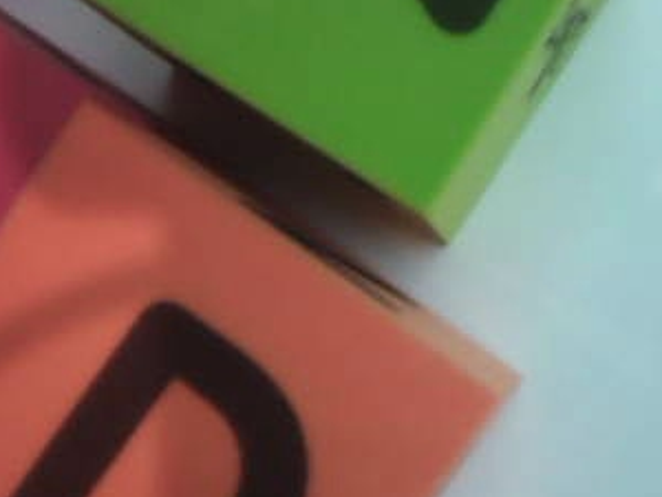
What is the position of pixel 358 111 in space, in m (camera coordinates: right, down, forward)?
(0.003, -0.013, 0.097)

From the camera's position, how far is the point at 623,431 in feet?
0.459

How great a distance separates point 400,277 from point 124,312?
0.056 meters

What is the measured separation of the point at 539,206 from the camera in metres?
0.144

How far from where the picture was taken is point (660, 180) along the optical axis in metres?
0.141

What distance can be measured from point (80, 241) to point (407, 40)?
37mm

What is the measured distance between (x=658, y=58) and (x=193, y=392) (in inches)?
3.33

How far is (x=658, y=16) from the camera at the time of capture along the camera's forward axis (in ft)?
0.467

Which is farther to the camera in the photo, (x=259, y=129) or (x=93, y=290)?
(x=259, y=129)

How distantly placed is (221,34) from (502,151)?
0.046 m

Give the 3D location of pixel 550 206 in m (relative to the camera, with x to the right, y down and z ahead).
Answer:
(0.032, -0.006, 0.143)

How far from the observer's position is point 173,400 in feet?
0.324

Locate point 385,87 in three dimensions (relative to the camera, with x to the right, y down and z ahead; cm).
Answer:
(0.5, -1.5, 9.7)

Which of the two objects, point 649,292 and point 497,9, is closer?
point 497,9

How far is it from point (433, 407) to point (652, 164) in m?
0.065

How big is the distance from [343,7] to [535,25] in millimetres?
18

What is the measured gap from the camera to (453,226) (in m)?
0.132

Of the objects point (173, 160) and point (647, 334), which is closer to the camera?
point (173, 160)

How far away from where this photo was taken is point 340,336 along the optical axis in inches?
3.79

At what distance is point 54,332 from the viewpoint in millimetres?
101

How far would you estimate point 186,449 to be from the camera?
0.322 feet
